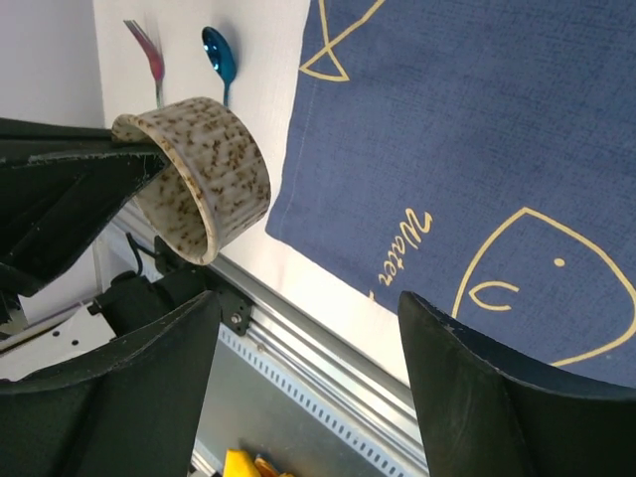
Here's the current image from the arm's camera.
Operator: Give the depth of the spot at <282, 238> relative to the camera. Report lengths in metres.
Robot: 0.438 m
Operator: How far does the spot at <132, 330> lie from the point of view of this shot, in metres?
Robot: 0.448 m
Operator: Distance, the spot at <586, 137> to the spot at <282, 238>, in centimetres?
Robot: 29.2 cm
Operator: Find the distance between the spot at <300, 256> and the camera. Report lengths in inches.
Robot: 17.2 in
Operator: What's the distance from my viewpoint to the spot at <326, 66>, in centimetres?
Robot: 32.9 cm
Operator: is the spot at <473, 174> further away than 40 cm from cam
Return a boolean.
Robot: false
